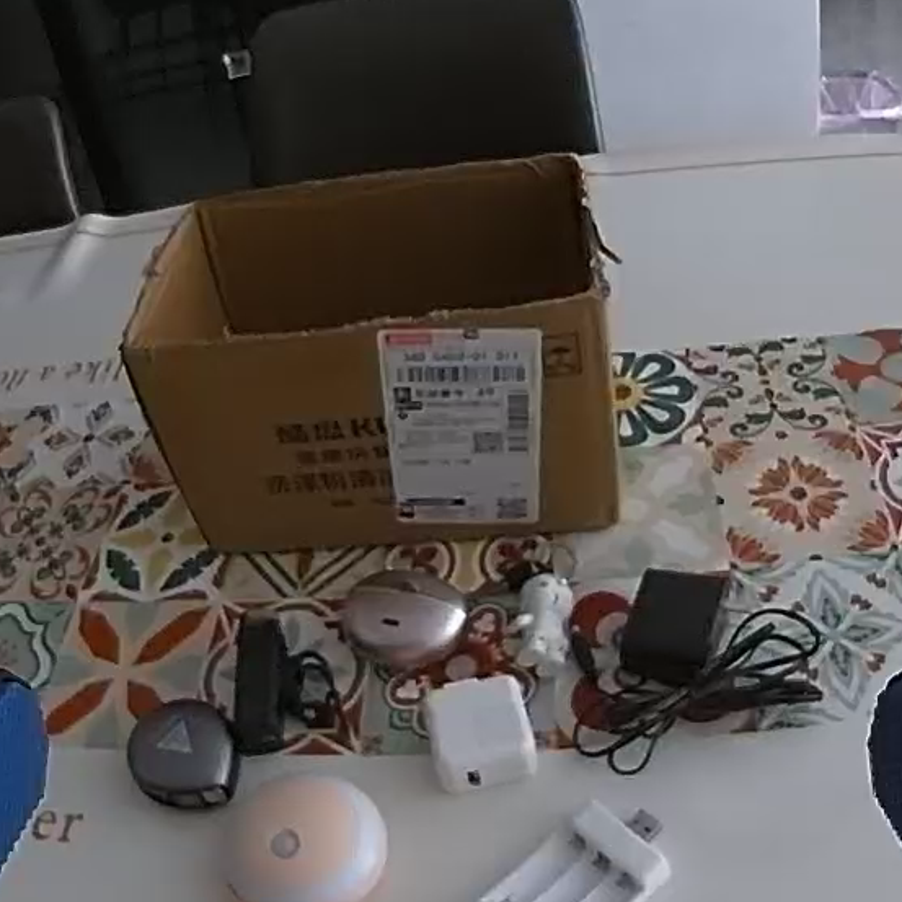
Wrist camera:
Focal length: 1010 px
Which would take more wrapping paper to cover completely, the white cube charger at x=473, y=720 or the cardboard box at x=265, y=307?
the cardboard box
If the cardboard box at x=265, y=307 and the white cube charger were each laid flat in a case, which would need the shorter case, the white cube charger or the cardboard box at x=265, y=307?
the white cube charger
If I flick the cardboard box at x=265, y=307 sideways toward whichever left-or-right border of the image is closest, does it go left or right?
left
